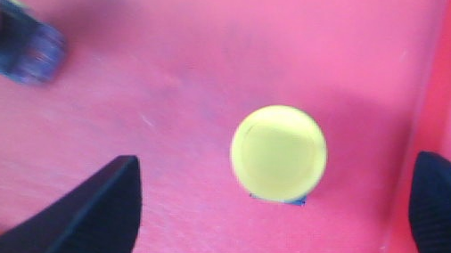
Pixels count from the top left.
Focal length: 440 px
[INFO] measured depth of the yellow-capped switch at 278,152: 18.9 centimeters
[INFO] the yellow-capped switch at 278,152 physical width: 4.1 centimeters
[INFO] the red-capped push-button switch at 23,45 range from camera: 23.6 centimeters
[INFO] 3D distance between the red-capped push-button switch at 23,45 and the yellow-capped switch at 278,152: 15.2 centimeters
